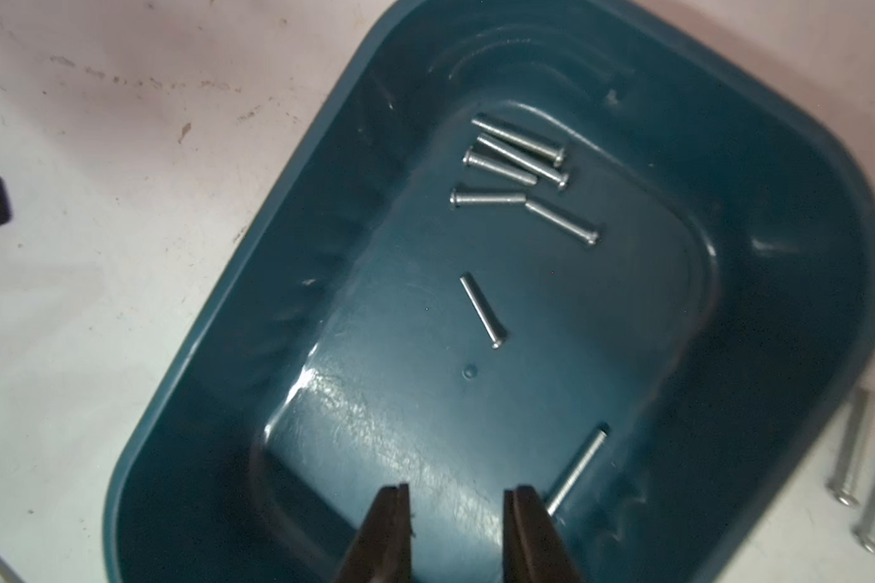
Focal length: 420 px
Prompt: pointing at the small thin silver-grey metal screws at (500, 167): required horizontal and vertical move
Answer in a sentence.
Response: The in-plane displacement between the gripper axis and the small thin silver-grey metal screws at (500, 167) amounts to 0.011 metres to the right and 0.043 metres up.

Prompt: Forward gap along the gripper's axis between gripper tips and the small thin silver-grey metal screws at (500, 167)? Answer in a sentence.
Response: In the gripper's forward direction, the gap from the tips to the small thin silver-grey metal screws at (500, 167) measures 0.121 metres.

